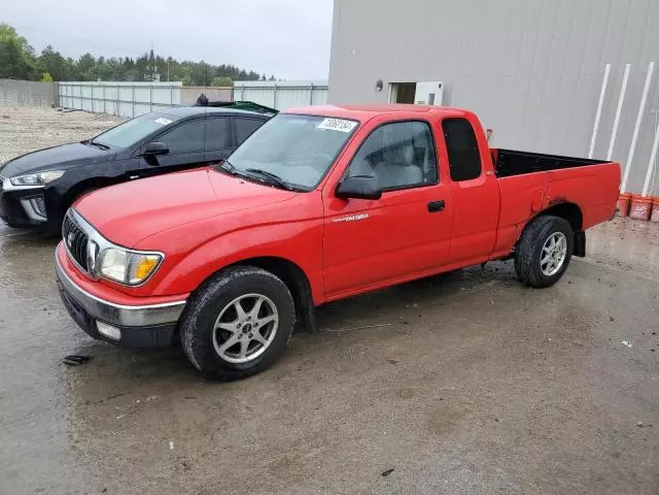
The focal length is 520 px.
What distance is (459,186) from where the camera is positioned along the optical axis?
14.7 ft

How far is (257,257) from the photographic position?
347 centimetres

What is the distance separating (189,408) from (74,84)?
59359 millimetres

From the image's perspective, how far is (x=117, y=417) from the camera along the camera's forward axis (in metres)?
3.15

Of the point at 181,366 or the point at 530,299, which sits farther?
the point at 530,299

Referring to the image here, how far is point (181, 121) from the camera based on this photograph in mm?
6746

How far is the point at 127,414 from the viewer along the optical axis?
3.18 metres

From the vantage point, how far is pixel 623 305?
5.27 metres

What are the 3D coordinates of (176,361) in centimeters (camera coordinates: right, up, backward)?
(-112, -84, -382)

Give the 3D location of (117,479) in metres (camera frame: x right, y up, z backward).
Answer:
(-1.08, -1.18, -2.66)

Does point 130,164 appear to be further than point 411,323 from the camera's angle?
Yes

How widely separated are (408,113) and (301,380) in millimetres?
2305

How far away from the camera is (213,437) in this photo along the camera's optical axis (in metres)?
3.00

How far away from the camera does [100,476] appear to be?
266cm

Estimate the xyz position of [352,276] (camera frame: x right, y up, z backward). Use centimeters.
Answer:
(18, -22, -399)

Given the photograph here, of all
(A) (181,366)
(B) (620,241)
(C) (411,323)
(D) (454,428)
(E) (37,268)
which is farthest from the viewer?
(B) (620,241)

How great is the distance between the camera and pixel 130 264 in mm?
3088

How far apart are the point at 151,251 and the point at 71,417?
111cm

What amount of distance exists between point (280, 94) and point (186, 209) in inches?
855

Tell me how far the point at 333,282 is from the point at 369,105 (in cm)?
176

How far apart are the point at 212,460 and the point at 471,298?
3279mm

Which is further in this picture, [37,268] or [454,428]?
[37,268]

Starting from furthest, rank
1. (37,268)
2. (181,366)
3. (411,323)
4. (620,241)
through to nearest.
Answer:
(620,241) → (37,268) → (411,323) → (181,366)
